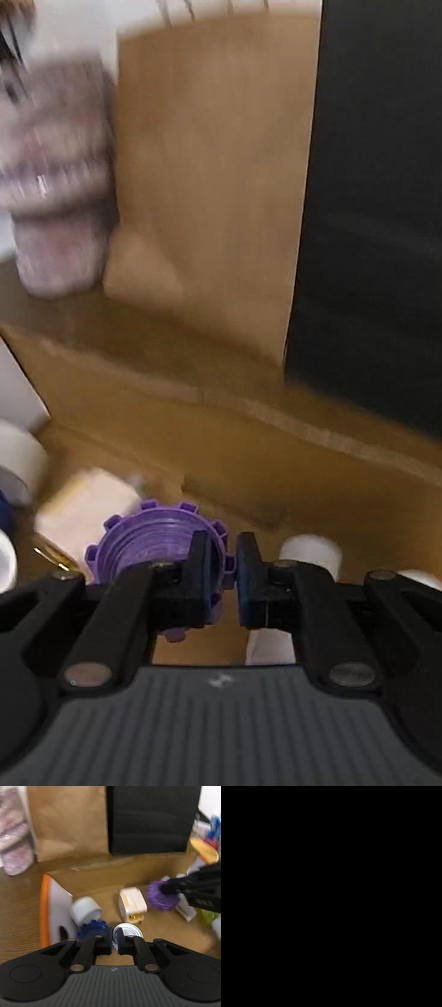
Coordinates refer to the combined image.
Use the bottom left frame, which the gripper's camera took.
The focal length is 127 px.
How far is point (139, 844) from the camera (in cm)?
32.3
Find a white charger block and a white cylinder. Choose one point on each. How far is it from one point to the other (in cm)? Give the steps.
White charger block: at (132, 905), depth ≈ 18.4 cm
White cylinder: at (87, 908), depth ≈ 17.4 cm
Difference across the image ≈ 6.5 cm
Depth difference = 18.4 − 17.4 = 1.0 cm
Total distance = √(difference across the image² + depth difference²) = √(6.5² + 1.0²) = 6.6 cm
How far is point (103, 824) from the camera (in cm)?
28.1
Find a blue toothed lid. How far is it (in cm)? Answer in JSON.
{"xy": [92, 930], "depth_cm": 17.4}
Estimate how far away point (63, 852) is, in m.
0.31
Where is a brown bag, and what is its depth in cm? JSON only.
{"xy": [68, 820], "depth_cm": 25.7}
